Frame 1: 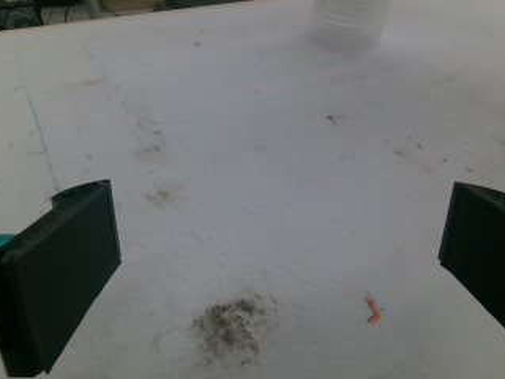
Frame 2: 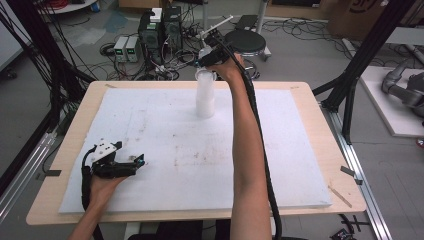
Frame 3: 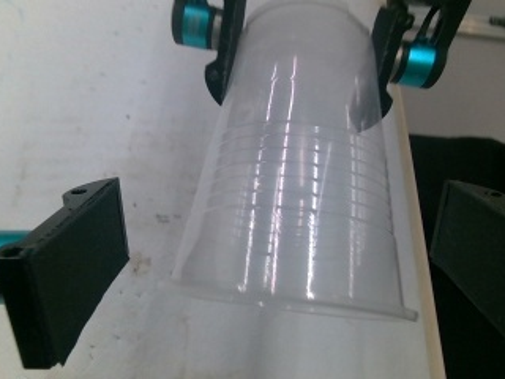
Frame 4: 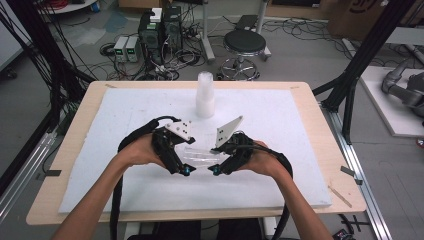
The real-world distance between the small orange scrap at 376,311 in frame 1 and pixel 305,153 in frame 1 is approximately 99 millimeters.
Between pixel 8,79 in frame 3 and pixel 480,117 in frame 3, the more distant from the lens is pixel 480,117 in frame 3.
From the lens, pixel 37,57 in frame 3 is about 263 millimeters away.
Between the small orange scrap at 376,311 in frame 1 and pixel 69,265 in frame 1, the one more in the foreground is pixel 69,265 in frame 1.
